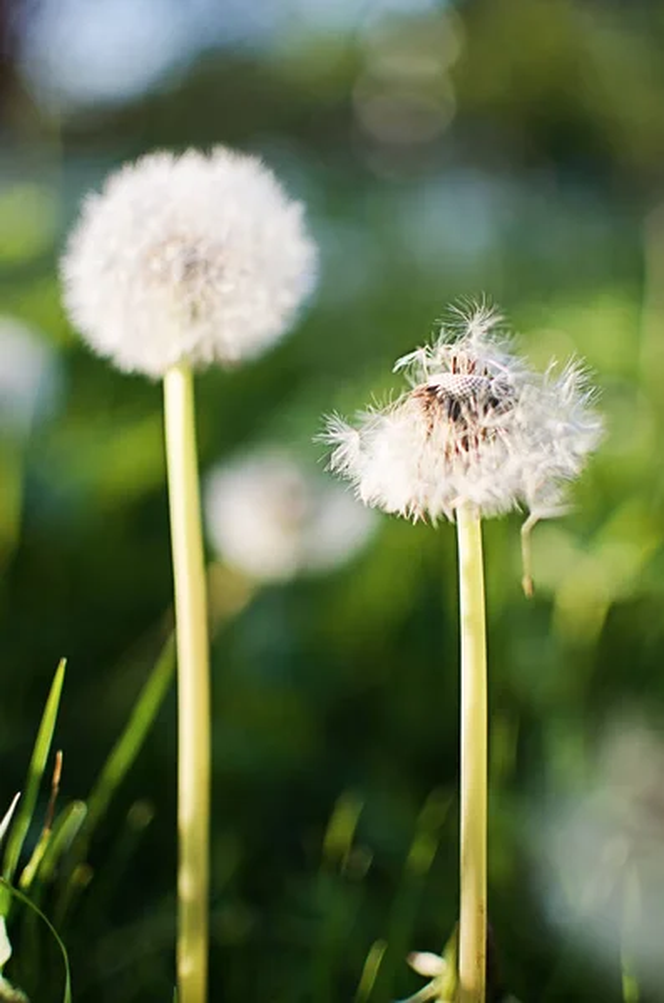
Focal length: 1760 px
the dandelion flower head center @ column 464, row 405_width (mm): 15
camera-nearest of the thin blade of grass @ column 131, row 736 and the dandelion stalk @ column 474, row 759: dandelion stalk
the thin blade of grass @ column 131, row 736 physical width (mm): 4
